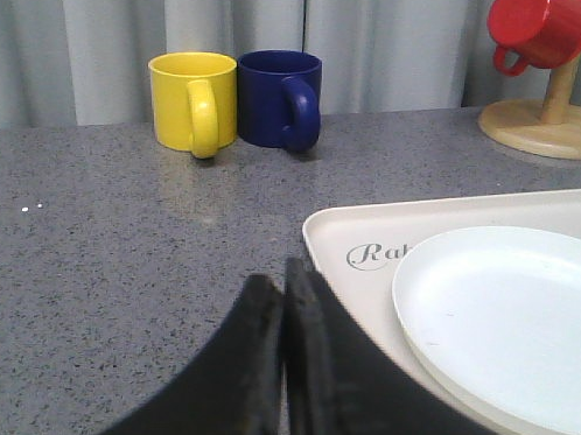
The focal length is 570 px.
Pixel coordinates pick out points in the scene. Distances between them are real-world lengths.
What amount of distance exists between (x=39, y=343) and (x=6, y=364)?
0.80 inches

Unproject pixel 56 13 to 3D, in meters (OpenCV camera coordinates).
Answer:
(-0.246, -0.214, 0.589)

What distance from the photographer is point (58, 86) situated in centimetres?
63.3

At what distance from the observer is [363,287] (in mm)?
395

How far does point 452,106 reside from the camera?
703 millimetres

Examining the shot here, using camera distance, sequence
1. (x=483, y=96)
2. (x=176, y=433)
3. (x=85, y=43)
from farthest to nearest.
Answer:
(x=483, y=96) > (x=85, y=43) > (x=176, y=433)

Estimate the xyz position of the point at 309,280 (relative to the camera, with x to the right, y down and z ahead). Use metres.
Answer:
(0.004, 0.012, 0.114)

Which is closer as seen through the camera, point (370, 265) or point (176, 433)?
point (176, 433)

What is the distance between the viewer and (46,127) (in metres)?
0.625

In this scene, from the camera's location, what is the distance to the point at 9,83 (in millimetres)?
609

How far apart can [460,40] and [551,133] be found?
0.149 m

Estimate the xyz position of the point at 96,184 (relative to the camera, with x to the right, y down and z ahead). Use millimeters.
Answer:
(-175, -30, 514)

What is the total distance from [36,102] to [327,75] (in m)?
0.332

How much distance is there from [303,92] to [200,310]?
0.829ft

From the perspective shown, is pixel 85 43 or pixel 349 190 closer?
pixel 349 190

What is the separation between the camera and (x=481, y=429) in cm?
6.7

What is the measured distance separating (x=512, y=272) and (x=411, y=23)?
0.349 meters

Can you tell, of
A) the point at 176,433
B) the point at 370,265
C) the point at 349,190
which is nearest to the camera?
the point at 176,433

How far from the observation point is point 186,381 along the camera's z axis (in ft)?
0.255

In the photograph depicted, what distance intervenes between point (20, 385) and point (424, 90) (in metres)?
0.540

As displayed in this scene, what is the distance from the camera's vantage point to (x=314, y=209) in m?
0.486

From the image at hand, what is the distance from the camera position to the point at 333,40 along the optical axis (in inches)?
24.95

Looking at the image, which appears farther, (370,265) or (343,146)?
(343,146)
